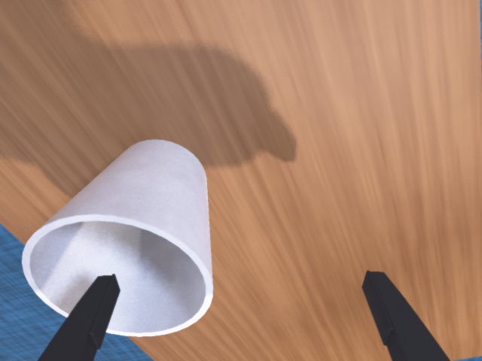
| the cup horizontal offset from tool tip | left: 6.1 cm |
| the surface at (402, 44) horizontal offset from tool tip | right: 7.8 cm |
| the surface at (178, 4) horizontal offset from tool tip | left: 2.8 cm |
